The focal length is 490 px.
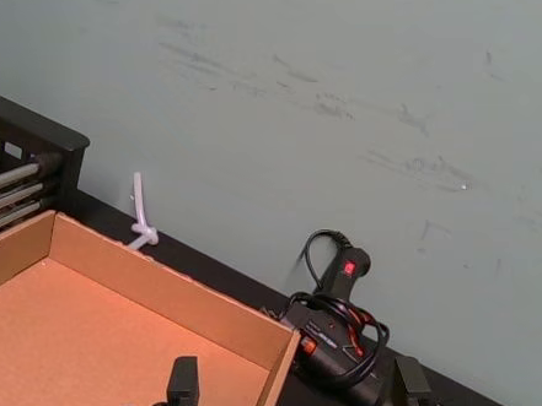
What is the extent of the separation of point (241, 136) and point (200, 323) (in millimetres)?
156

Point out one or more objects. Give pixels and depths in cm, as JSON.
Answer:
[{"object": "brown box", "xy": [160, 280], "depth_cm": 34.2}]

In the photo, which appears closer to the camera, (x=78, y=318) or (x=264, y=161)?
(x=78, y=318)

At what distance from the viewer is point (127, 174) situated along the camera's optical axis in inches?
17.66

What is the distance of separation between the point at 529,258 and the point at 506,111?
0.115 meters

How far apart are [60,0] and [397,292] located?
0.377 metres

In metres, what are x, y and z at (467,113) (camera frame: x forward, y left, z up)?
(0.347, -0.141, 0.064)

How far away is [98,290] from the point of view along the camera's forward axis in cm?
35.2

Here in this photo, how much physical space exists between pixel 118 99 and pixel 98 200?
99 millimetres

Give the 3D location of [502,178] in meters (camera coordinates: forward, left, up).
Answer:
(0.353, -0.170, 0.018)

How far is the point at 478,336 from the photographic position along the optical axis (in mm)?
395

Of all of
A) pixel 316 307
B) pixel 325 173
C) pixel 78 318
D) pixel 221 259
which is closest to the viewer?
pixel 78 318

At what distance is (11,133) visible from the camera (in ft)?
1.128

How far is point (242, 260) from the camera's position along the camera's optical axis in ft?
1.440

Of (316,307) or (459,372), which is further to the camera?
(459,372)

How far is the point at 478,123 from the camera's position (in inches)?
13.66

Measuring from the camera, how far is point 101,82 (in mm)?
428

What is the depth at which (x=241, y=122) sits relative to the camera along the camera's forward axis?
401 millimetres
